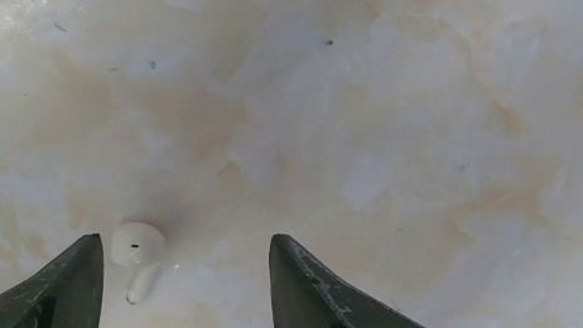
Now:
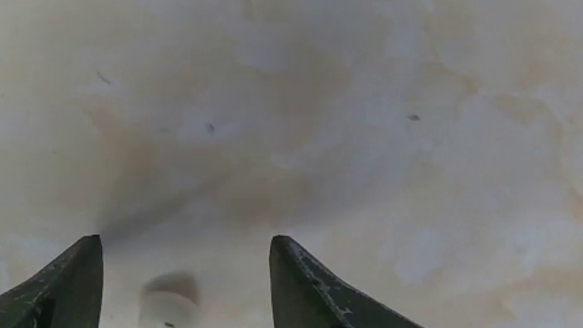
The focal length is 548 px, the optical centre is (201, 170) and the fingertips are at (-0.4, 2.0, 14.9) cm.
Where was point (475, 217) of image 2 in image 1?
[408, 137]
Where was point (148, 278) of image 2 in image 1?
[118, 210]
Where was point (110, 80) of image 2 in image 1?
[65, 28]
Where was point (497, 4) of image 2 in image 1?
out of view
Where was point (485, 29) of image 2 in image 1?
out of view
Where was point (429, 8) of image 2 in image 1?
out of view
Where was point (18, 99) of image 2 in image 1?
out of view
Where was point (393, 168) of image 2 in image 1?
[320, 92]
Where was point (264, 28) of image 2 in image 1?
out of view
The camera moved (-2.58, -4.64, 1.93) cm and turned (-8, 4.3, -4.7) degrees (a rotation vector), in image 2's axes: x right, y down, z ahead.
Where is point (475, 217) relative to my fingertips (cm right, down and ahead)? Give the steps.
In image 1: (408, 137)
Lens distortion: small
Without the rotation = (408, 137) rotated by (8, -4.3, 4.7) degrees = (370, 76)
Shift in y = 76 - 217 = -141 px
Pixels from centre = 76 - 170 = -94 px
Depth = (focal length · move down - pixels from centre · move ahead) / shift = (548 · (-4.64) - (-94) · 1.93) / (-141) = (-2542.72 - (-181.42)) / (-141) = -2361.3 / (-141) = 16.7 cm
Right of the camera = (x - centre x) · depth / focal length = (475 - 201) · 16.7 / 548 = 8.3 cm
Down from the camera = (y - centre y) · depth / focal length = (217 - 170) · 16.7 / 548 = 1.4 cm
Offset = (right, down, depth) - fingertips = (8.3, 1.4, 16.7) - (-0.4, 2.0, 14.9) = (8.7, -0.6, 1.8) cm
Is that point where the fingertips would close? no
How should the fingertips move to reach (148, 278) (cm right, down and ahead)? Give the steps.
In image 1: (118, 210)
Lens distortion: small
Without the rotation = (118, 210) rotated by (8, -4.3, 4.7) degrees = (75, 125)
Shift in y = 125 - 278 = -153 px
Pixels from centre = 125 - 170 = -45 px
Depth = (focal length · move down - pixels from centre · move ahead) / shift = (548 · (-4.64) - (-45) · 1.93) / (-153) = (-2542.72 - (-86.85)) / (-153) = -2455.87 / (-153) = 16.1 cm
Right of the camera = (x - centre x) · depth / focal length = (148 - 201) · 16.1 / 548 = -1.6 cm
Down from the camera = (y - centre y) · depth / focal length = (278 - 170) · 16.1 / 548 = 3.2 cm
Offset = (right, down, depth) - fingertips = (-1.6, 3.2, 16.1) - (-0.4, 2.0, 14.9) = (-1.2, 1.2, 1.2) cm
Is that point where the fingertips would close? maybe
